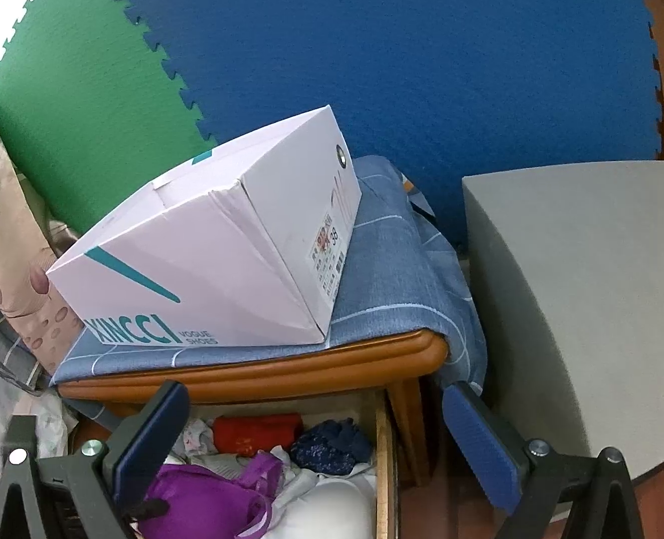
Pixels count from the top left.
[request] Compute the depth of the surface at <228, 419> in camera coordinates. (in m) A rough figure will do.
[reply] Estimated at 0.38 meters.
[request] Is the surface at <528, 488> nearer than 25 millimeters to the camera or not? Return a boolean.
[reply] false
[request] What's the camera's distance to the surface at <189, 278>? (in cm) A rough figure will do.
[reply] Close to 18 centimeters.
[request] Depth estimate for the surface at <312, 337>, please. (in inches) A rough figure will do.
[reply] 8 inches from the camera.
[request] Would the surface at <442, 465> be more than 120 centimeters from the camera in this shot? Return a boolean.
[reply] false
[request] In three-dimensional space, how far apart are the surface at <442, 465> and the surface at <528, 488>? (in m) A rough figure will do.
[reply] Just about 0.58 meters.
